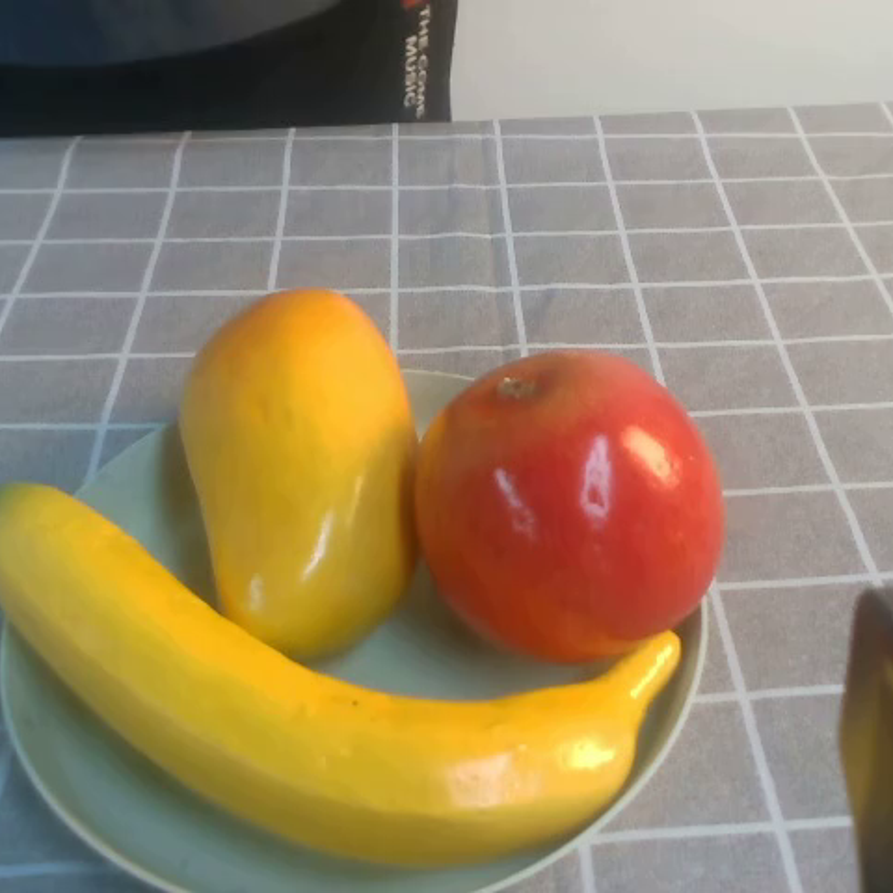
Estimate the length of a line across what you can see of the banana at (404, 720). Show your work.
True size: about 15.1 cm
Opposite edges: (17, 629), (627, 773)
Size in the image = sqrt((627 - 17)^2 + (773 - 629)^2) = 627 px
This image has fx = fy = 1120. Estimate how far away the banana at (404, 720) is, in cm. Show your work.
Depth = focal length * true size / size in the image = 1120 * 15.1 / 627 = 27.0 cm
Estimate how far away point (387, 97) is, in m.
0.551
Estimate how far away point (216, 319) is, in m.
0.424
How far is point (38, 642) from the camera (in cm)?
27.1
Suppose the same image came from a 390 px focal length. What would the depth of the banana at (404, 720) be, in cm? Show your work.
Depth = focal length * true size / size in the image = 390 * 15.1 / 627 = 9.4 cm
